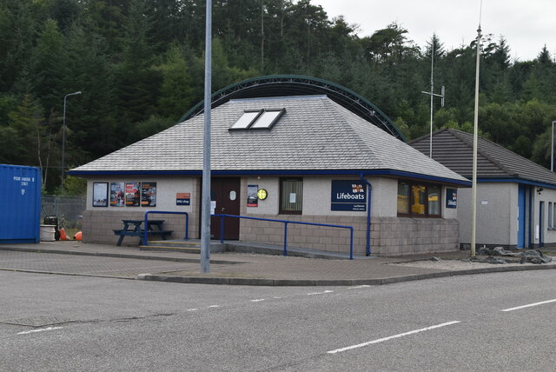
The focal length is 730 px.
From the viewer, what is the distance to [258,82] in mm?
42438

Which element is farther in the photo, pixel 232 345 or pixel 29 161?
pixel 29 161

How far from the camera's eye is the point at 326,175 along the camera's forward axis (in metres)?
24.2

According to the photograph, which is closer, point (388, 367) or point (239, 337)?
point (388, 367)

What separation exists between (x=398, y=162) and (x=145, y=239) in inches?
357

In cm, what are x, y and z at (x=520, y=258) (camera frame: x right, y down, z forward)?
(778, 233, 2347)

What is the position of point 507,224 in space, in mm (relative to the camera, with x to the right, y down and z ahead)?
(9907, 1667, 31562)

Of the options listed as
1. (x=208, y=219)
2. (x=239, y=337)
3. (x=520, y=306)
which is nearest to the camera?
(x=239, y=337)

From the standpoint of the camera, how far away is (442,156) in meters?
35.3

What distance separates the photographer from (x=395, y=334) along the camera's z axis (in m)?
9.43

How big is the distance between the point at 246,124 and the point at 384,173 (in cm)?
745

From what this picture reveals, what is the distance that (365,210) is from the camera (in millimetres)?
23844

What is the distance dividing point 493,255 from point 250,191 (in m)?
8.69

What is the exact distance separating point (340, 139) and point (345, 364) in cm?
1878

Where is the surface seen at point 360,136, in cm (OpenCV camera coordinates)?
(291, -177, 2595)

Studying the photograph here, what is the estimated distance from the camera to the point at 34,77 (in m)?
79.6

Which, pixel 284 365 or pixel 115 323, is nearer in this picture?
pixel 284 365

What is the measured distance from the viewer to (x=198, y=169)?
85.1 ft

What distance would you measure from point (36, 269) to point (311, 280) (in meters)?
7.00

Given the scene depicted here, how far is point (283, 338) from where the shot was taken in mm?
9086

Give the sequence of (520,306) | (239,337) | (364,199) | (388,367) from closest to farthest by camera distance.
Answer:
1. (388,367)
2. (239,337)
3. (520,306)
4. (364,199)

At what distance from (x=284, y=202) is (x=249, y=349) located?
1701 cm

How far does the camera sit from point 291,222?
24250 millimetres
